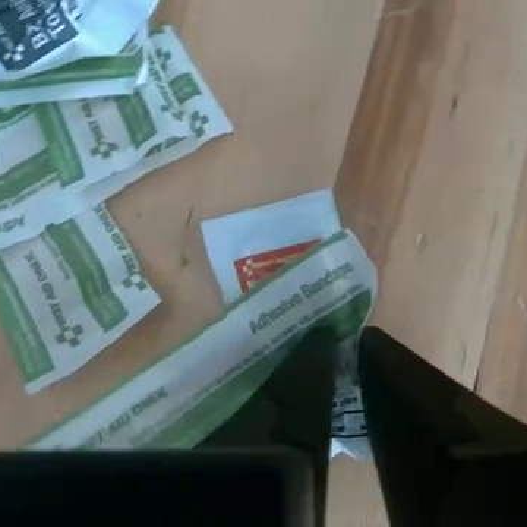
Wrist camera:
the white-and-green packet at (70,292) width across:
0.031m
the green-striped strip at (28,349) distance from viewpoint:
0.098m
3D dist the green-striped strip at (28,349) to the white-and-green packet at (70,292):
0.015m
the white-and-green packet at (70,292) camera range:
0.098m
